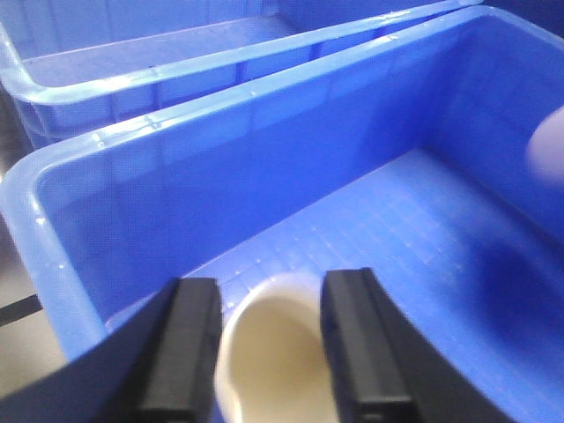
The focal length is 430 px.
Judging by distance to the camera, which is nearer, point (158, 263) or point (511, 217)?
point (158, 263)

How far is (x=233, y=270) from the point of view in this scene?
1.184 ft

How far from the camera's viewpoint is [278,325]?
29.4 cm

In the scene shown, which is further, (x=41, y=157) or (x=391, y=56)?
(x=391, y=56)

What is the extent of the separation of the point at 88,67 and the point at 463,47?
41.1 cm

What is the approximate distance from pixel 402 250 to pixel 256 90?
21.7 cm

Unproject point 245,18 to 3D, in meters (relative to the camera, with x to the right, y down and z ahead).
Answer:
(-0.045, -0.259, 0.648)

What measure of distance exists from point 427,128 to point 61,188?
15.08 inches

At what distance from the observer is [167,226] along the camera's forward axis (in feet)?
0.967

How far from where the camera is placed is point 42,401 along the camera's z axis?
0.211 feet

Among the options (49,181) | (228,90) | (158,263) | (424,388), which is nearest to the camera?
(424,388)

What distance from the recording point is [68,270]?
0.176 metres

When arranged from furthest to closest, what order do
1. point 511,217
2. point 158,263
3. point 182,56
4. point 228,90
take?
point 182,56 → point 511,217 → point 158,263 → point 228,90

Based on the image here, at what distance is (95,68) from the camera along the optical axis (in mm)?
520

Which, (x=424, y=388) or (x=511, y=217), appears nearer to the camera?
(x=424, y=388)

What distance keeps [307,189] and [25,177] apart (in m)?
0.239

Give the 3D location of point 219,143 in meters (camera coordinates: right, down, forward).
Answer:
(-0.035, -0.031, 0.273)

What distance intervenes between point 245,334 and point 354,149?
0.639ft

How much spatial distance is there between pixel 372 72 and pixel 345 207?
0.140 meters

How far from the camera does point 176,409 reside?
0.072 metres

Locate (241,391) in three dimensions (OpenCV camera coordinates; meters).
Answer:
(-0.021, 0.122, 0.268)

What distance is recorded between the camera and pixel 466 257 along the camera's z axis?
0.405 meters

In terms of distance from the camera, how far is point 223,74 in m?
0.299
